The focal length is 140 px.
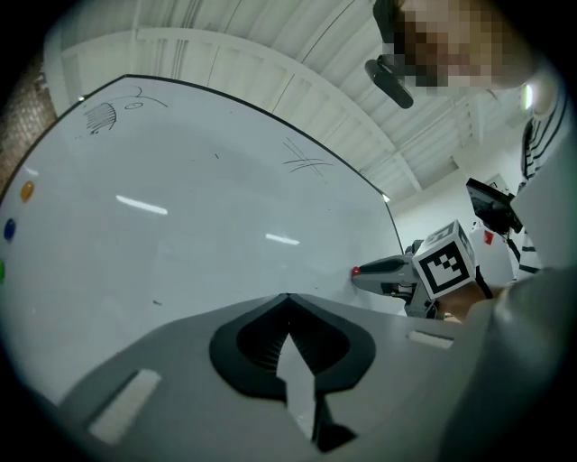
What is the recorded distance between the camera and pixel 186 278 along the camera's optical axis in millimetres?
110

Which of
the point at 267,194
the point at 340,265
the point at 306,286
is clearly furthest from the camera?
the point at 340,265

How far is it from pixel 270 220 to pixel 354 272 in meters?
0.188

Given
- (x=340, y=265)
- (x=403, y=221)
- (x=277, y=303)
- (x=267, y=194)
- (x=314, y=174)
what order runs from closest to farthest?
(x=277, y=303) → (x=267, y=194) → (x=340, y=265) → (x=314, y=174) → (x=403, y=221)

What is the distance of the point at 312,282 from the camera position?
0.191m

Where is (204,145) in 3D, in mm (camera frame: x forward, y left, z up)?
(173, 132, 132)

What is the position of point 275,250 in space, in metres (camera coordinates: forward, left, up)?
(0.178, 0.018, -0.027)

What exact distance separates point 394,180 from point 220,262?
311.5cm

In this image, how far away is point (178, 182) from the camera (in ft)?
0.443

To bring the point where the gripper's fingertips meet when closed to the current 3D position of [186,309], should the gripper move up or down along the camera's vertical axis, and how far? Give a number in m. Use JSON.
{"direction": "down", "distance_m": 0.021}

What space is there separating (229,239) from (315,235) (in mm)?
142

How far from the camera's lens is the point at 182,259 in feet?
0.376

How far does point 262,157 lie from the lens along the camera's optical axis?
0.234 metres

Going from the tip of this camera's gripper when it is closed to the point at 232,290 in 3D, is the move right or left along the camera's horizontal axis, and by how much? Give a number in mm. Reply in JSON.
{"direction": "left", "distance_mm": 68}

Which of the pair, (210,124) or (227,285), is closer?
(227,285)

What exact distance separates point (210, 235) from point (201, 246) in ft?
0.052

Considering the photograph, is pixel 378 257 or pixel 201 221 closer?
pixel 201 221

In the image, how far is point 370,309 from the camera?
0.243 metres

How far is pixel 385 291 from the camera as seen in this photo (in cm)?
18.2

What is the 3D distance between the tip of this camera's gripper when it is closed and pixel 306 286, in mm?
80

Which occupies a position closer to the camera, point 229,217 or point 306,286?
point 229,217

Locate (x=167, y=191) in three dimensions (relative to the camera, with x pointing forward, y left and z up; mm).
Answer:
(124, 142, 45)

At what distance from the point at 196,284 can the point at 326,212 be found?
0.253 m

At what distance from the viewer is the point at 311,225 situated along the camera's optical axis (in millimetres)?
236

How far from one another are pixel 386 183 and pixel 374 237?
2.721m

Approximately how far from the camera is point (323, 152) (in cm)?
40.2

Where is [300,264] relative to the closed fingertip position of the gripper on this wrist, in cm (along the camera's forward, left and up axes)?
(8.2, -0.9, 0.3)
